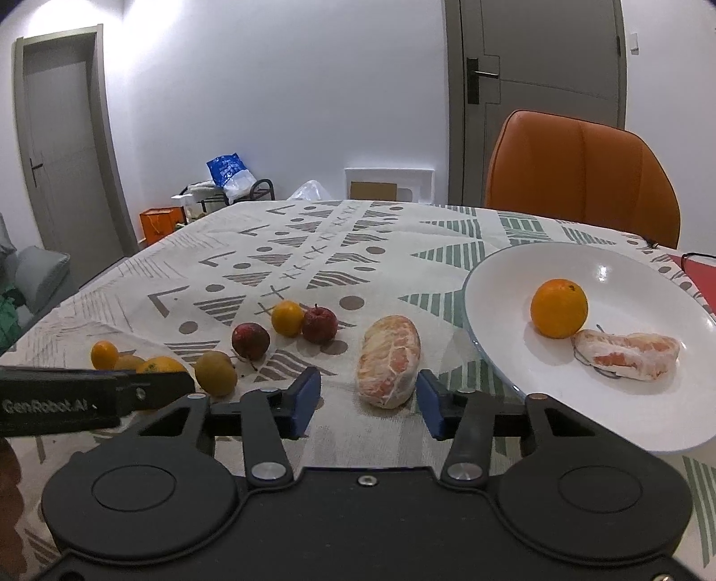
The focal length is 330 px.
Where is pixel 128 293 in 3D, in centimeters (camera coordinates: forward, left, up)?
(29.2, 25.7, 0.1)

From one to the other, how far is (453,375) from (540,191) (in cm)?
56.0

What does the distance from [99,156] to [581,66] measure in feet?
10.512

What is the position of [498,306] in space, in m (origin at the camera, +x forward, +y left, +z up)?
(0.213, -0.088, -0.008)

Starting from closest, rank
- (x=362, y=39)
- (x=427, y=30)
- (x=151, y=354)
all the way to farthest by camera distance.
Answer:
(x=151, y=354) < (x=427, y=30) < (x=362, y=39)

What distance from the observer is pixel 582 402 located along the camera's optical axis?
0.512 ft

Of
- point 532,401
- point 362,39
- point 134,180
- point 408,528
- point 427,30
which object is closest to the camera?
point 408,528

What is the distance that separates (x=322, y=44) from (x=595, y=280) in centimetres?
175.8

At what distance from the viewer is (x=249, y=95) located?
160.7cm

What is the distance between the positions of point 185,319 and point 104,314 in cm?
11.5

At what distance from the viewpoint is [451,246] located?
33.3 centimetres

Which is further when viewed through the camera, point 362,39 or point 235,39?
point 235,39

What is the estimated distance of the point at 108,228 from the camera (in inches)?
82.06

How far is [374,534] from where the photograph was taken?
42mm

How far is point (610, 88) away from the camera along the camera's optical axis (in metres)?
1.038

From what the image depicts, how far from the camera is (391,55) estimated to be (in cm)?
131.5

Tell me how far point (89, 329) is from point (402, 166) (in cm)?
159.6

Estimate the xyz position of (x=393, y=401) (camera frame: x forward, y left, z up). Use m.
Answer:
(0.170, -0.014, -0.056)

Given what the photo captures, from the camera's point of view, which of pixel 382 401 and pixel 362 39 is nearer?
pixel 382 401

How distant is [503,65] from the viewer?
46.61 inches

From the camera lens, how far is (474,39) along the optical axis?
1.156m

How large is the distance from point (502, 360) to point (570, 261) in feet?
0.453

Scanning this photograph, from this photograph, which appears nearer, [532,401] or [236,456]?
[532,401]
